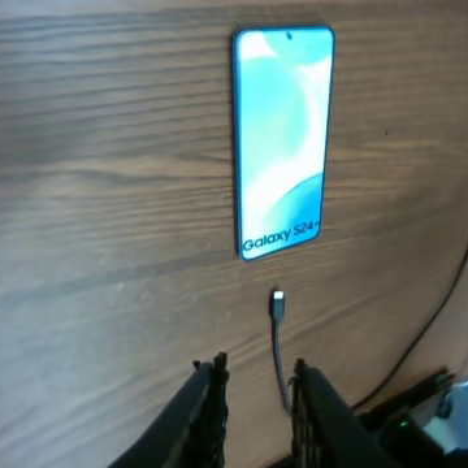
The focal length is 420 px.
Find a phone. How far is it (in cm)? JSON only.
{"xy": [284, 56], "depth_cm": 26.0}
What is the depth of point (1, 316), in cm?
23.7
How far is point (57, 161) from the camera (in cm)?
22.1
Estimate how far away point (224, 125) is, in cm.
26.6
